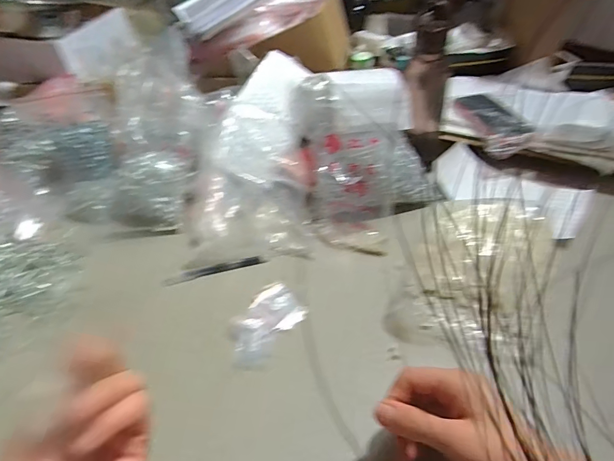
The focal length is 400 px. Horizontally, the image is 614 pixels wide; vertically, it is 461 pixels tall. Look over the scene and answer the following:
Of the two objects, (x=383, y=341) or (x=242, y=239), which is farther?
(x=242, y=239)

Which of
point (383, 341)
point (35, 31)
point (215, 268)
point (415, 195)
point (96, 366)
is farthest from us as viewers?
point (35, 31)

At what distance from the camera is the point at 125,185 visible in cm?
63.3

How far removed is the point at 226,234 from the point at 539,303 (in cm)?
40.9

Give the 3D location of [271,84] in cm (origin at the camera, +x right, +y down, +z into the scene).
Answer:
(-6.1, -24.9, 68.4)

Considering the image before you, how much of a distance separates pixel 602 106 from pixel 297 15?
545 millimetres

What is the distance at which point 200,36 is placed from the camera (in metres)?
0.710

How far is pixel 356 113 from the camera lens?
0.552 meters

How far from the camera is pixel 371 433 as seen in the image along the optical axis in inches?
14.22

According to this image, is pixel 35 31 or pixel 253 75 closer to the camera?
pixel 253 75

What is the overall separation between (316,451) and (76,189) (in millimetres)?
556

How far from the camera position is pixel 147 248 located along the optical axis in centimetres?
58.8

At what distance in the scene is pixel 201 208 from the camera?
1.990 ft

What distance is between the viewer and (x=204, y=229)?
22.96 inches

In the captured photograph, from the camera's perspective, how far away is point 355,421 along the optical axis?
37.7cm

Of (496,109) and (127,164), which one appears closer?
(127,164)

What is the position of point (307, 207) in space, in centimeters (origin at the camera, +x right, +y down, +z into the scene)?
(0.0, -3.4, 59.6)

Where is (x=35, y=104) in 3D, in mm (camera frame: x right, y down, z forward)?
(-496, -231, 734)

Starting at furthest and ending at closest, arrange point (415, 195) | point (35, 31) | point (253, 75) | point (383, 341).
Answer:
1. point (35, 31)
2. point (253, 75)
3. point (415, 195)
4. point (383, 341)

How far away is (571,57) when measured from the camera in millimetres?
757

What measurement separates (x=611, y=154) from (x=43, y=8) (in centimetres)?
106.6

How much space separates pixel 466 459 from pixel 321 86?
46.8cm

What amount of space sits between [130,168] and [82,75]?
29.8cm
